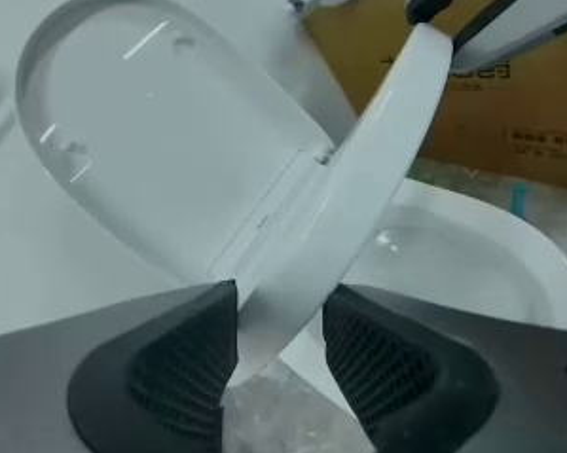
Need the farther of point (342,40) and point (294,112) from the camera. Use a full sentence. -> From the camera's viewpoint, the farther of point (342,40) and point (294,112) is point (342,40).
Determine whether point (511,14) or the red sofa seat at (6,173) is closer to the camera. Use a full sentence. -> I don't see any red sofa seat in this image.
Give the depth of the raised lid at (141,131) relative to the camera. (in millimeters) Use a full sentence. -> The distance from the camera to the raised lid at (141,131) is 415 millimetres.
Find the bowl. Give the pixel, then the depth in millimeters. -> (512,254), 331 millimetres
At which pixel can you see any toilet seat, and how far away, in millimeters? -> (376,160), 96 millimetres
